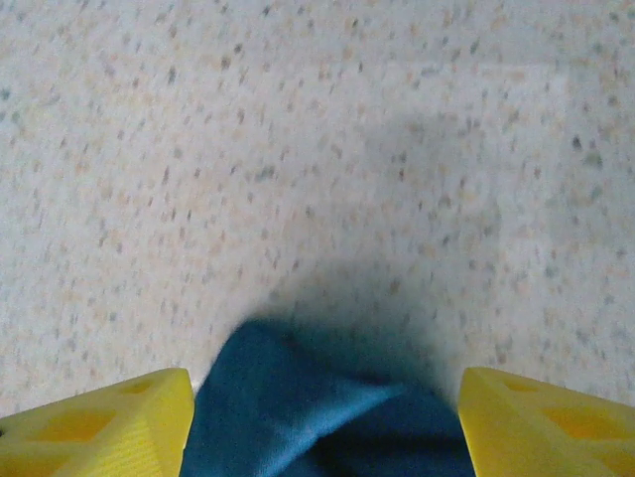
Estimate the sideways and vertical offset of the cloth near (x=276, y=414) from the gripper's line of sight. No need to be exact. Write numbers in words.

Left by two centimetres, then down by four centimetres.

Along the viewing direction, how far away is the cloth? No need to be exact. Write numbers in words.

Thirteen centimetres.

